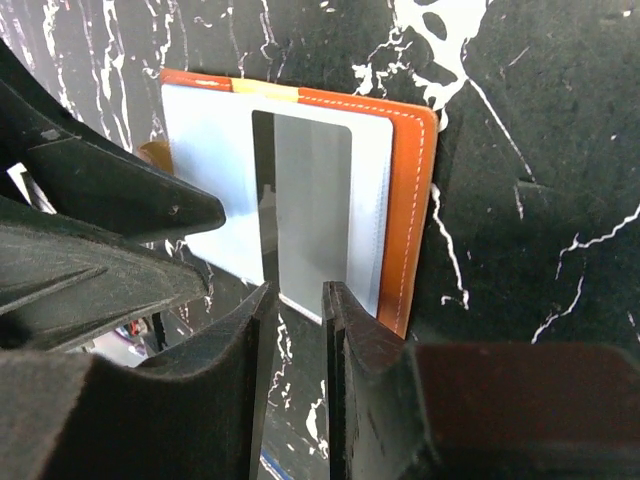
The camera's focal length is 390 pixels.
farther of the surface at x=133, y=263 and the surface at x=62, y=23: The surface at x=62, y=23
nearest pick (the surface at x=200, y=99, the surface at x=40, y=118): The surface at x=40, y=118
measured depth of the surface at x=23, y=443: 2.8 cm
